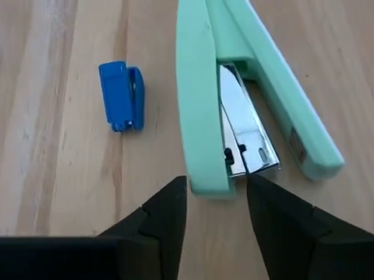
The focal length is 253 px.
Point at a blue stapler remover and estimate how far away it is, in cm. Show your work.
Pixel: (122, 96)
Edges: (118, 60), (129, 129)
Size in the image = sqrt((129 - 118)^2 + (129 - 60)^2) = 70 px
True size ≈ 3.9 cm
Depth = focal length * true size / size in the image = 253 * 3.9 / 70 = 14.1 cm
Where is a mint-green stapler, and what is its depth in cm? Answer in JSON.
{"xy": [241, 93], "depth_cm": 11.6}
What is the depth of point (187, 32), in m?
0.116
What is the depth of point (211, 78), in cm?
11.0
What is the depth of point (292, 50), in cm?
14.9
